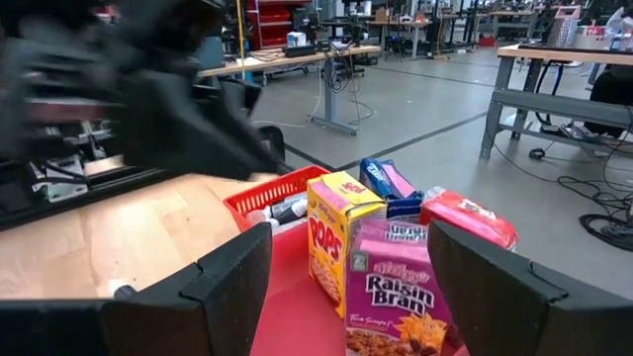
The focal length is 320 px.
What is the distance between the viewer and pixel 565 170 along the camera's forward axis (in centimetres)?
229.2

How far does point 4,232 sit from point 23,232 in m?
0.027

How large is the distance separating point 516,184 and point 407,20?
488.7 cm

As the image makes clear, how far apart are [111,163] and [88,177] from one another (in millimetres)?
82

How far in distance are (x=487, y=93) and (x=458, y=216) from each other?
4579 millimetres

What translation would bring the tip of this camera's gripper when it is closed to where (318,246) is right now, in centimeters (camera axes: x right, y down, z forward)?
(-1.0, 4.7, 20.5)

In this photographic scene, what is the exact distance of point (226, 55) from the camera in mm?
2282

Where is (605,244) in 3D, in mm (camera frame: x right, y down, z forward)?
(1450, 328, 1595)

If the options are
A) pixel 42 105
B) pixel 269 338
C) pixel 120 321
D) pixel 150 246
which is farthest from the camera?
pixel 150 246

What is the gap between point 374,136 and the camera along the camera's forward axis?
296.7cm

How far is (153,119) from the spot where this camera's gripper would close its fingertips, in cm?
14.0

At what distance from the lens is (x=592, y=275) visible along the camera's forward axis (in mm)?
1423

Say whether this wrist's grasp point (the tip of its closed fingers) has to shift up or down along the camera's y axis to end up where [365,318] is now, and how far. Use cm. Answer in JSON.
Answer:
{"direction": "down", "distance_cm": 8.7}

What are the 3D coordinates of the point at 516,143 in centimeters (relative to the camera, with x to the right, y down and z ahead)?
(170.3, -30.7, 272.1)

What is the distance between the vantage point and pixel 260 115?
11.893ft

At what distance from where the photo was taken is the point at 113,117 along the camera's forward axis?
17.8 centimetres

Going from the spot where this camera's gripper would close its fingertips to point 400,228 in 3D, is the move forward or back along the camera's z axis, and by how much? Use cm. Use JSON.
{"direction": "forward", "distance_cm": 12.5}

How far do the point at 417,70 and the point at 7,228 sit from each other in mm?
5798

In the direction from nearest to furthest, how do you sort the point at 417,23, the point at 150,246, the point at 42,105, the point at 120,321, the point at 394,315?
the point at 120,321 < the point at 42,105 < the point at 394,315 < the point at 150,246 < the point at 417,23

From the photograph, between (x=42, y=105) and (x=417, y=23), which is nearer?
(x=42, y=105)

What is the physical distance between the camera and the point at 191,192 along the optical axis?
53.4cm

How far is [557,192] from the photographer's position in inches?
80.11

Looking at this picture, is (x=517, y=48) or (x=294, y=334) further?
(x=517, y=48)

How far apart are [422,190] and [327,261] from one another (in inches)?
75.83

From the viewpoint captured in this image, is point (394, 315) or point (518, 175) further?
point (518, 175)

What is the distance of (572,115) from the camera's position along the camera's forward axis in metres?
2.004

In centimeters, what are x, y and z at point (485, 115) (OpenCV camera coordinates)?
(180.0, -69.5, 342.5)
